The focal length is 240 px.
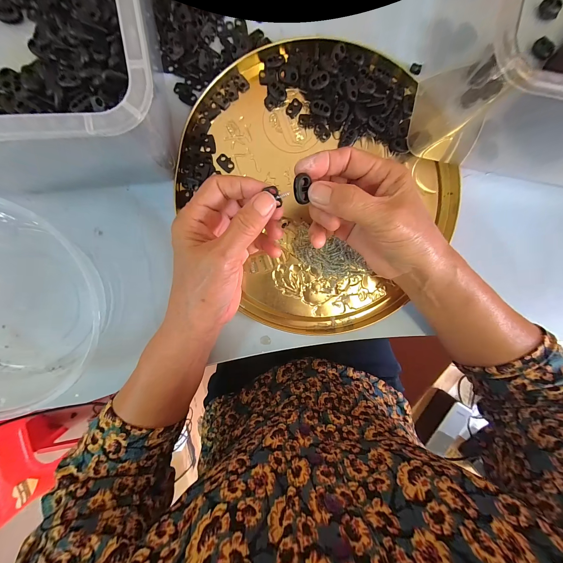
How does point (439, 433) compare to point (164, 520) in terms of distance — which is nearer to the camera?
point (164, 520)

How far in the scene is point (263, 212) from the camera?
18.3cm

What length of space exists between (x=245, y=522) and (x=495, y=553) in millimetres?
158

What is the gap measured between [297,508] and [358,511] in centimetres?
4.6

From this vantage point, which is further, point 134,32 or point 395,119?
point 395,119

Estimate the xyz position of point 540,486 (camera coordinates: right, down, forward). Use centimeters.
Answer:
(20.2, 16.0, 18.5)

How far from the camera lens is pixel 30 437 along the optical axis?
567 mm

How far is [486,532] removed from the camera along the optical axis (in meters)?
0.154

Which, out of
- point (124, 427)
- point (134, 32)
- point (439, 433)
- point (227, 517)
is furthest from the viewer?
point (439, 433)

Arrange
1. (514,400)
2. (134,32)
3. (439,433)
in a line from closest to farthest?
(134,32)
(514,400)
(439,433)

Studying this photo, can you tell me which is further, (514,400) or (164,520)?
(514,400)

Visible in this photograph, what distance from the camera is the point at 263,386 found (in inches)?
14.20

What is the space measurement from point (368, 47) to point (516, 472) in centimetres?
43.7

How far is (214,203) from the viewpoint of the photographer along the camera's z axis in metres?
0.185

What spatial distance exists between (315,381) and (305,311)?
4.74 inches

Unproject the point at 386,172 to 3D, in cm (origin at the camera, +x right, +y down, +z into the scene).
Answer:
(8.2, -8.5, 18.4)

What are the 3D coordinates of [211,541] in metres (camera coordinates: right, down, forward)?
(-0.046, 0.171, 0.156)

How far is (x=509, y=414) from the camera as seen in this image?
9.38 inches

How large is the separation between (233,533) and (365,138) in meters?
0.363

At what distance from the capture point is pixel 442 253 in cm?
19.2

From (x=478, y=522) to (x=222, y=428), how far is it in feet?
0.980

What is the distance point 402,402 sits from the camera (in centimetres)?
38.8

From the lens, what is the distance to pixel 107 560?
161 millimetres
